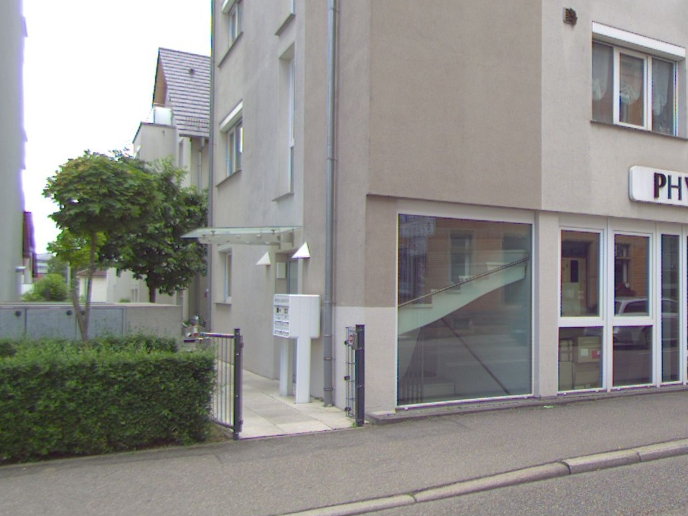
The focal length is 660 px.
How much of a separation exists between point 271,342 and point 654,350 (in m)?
6.40

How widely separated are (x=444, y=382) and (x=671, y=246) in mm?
4347

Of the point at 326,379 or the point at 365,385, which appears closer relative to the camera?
the point at 365,385

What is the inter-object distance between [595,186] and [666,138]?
5.75 feet

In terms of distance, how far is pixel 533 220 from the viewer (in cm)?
891

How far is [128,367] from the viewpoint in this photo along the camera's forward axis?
6.61 m

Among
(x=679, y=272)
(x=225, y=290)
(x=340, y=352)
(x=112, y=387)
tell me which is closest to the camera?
(x=112, y=387)

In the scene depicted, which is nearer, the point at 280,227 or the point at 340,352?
the point at 340,352

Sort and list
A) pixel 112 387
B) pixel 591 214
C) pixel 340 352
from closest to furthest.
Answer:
pixel 112 387 → pixel 340 352 → pixel 591 214

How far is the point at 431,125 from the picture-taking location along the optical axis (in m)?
8.19

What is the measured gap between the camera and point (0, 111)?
16.0m

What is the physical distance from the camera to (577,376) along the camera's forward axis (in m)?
9.34

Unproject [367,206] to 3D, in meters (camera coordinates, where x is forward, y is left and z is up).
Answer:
(8.00, -0.29, 0.59)

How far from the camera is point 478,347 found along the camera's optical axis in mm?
10152

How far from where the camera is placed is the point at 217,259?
16.4 meters

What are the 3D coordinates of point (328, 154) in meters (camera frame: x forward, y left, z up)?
(8.91, 0.17, 1.31)

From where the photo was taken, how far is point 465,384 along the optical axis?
10.5m

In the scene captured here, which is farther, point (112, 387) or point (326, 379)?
point (326, 379)

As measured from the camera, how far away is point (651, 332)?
9.75m

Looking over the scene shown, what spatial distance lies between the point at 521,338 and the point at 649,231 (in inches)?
113

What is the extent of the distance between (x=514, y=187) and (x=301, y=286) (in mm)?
3442

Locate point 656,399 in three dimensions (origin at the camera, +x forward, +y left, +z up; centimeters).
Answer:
(812, -411, -180)

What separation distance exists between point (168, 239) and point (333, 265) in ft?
47.7
